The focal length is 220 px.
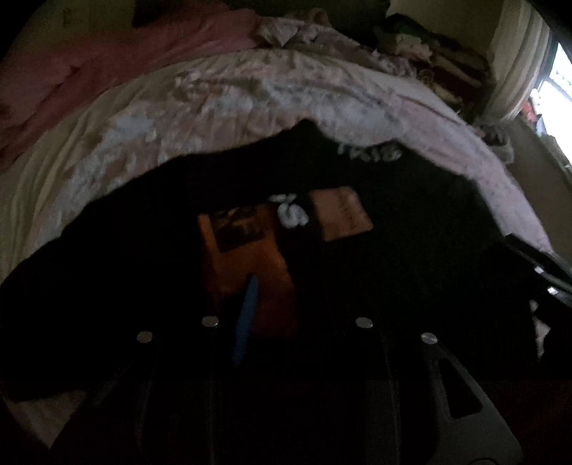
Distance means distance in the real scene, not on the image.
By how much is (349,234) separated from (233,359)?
0.383 feet

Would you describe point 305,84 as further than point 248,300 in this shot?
Yes

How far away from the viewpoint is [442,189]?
0.213m

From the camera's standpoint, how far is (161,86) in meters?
0.323

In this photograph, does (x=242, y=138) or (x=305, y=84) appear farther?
(x=305, y=84)

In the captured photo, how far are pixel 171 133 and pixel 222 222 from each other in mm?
150

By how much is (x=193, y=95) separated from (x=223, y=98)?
0.184 feet

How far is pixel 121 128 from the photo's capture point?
0.720 feet

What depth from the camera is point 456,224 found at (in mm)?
185

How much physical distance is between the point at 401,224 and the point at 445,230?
62mm

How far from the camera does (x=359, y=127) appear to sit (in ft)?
0.919

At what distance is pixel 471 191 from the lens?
0.744 feet

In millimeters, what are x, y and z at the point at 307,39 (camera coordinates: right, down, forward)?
(90, -760, 646)

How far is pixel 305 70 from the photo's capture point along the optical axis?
0.440 metres

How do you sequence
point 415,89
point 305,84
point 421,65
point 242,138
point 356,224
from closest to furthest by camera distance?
point 356,224
point 242,138
point 305,84
point 415,89
point 421,65

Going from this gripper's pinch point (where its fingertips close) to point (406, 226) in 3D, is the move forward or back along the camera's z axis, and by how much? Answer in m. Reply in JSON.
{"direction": "forward", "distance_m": 0.038}

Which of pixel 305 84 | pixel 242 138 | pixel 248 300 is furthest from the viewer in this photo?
pixel 305 84

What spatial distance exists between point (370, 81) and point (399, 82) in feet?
0.724

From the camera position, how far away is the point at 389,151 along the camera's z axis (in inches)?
8.84

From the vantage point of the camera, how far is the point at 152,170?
0.162 meters

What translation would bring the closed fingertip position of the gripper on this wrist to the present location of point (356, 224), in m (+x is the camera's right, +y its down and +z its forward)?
(0.054, -0.038, 0.031)

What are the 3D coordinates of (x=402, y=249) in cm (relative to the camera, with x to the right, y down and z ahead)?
(9.1, 1.7, 15.5)

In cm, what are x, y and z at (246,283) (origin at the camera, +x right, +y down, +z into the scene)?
(-2.2, 3.1, 11.9)

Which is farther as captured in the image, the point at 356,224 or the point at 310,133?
the point at 310,133

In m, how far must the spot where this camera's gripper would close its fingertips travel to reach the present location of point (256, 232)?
0.038

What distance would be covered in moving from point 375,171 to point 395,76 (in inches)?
33.09

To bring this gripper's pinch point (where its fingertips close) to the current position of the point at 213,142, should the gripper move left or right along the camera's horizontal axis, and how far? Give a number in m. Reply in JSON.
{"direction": "left", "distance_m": 0.073}
